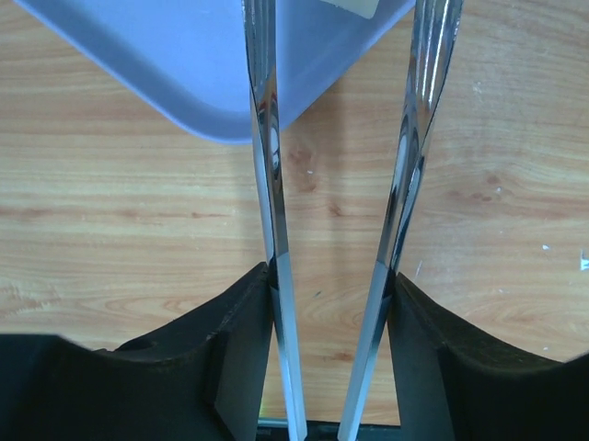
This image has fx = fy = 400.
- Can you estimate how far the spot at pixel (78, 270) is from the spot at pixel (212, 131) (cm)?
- The distance is about 15.7 centimetres.
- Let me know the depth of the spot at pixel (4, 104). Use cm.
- It's about 19.3 centimetres away.
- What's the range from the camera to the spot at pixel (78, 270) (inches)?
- Roughly 10.5 inches.
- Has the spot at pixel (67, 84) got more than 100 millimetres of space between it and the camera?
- Yep
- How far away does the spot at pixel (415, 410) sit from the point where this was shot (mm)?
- It's about 91 millimetres away.
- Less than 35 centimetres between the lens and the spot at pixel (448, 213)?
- Yep
